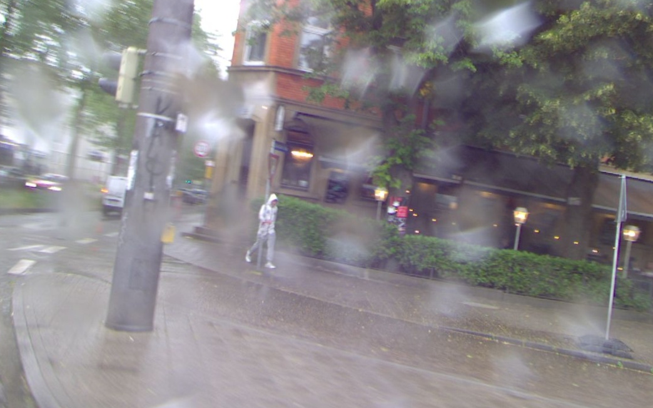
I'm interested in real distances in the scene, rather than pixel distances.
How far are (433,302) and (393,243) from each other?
2419 mm

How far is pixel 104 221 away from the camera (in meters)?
27.1

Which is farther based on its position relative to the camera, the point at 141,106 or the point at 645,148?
the point at 645,148

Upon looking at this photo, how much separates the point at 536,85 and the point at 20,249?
11.3 meters

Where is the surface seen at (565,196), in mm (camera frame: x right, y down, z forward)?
(7629, -241, 20138)

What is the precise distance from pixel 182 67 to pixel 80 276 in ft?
14.6

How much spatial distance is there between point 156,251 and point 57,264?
4.97m

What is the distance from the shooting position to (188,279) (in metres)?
11.7

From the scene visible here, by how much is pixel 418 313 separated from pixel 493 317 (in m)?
1.70

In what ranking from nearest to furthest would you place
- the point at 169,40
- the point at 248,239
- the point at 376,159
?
the point at 169,40 < the point at 376,159 < the point at 248,239

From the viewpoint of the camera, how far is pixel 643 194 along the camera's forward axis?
908 inches

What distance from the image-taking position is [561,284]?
50.1ft

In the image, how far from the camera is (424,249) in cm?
1543

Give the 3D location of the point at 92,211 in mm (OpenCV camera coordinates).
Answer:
(-11308, 368, 29359)

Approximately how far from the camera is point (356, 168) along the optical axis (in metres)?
17.3

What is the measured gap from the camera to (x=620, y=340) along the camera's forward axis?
1245 centimetres

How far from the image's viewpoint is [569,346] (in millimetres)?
11118

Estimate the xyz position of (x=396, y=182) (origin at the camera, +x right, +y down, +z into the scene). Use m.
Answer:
(1.75, -0.52, 15.52)

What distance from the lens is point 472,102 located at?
16227mm

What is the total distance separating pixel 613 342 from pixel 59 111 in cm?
7629

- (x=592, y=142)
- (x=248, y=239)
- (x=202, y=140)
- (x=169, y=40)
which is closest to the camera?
(x=169, y=40)

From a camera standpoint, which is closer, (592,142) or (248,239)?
(592,142)

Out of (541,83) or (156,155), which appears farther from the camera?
(541,83)
